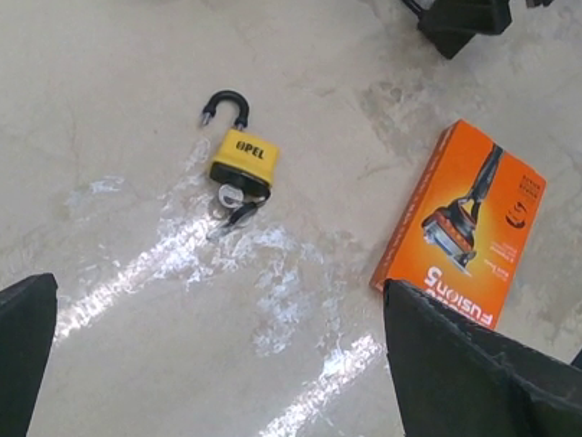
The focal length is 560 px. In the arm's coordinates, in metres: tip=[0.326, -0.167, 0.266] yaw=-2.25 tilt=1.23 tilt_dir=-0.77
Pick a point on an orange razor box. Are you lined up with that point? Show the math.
Orange razor box: pixel (464, 225)
Spot straight below the gripper: (137, 366)
Error right in the picture ≈ 0.254 m
Error up in the picture ≈ 0.114 m
Picture right, in the arm's axes = (cos(yaw), sin(yaw)) = (cos(-2.25), sin(-2.25)) = (-0.628, -0.778)
Picture up, in the arm's axes = (-sin(yaw), cos(yaw)) = (0.778, -0.628)
Move = error right × picture right + error up × picture up = 0.254 × (-0.628, -0.778) + 0.114 × (0.778, -0.628) = (-0.071, -0.269) m
Target = tip + move = (0.326, -0.167) + (-0.071, -0.269) = (0.255, -0.436) m
Length of the move = √((-0.071)² + (-0.269)²) = 0.278 m
Lined up (within 0.02 m)? 0.278 ≥ 0.02, so no
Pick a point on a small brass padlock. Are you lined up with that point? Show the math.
Small brass padlock: pixel (244, 163)
Spot straight below the gripper: (137, 366)
Error right in the picture ≈ 0.065 m
Error up in the picture ≈ 0.142 m
Picture right, in the arm's axes = (cos(yaw), sin(yaw)) = (cos(-2.25), sin(-2.25)) = (-0.628, -0.778)
Picture up, in the arm's axes = (-sin(yaw), cos(yaw)) = (0.778, -0.628)
Move = error right × picture right + error up × picture up = 0.065 × (-0.628, -0.778) + 0.142 × (0.778, -0.628) = (0.070, -0.140) m
Target = tip + move = (0.326, -0.167) + (0.070, -0.140) = (0.396, -0.307) m
Length of the move = √(0.070² + (-0.140)²) = 0.157 m
Lined up (within 0.02 m)? 0.157 ≥ 0.02, so no
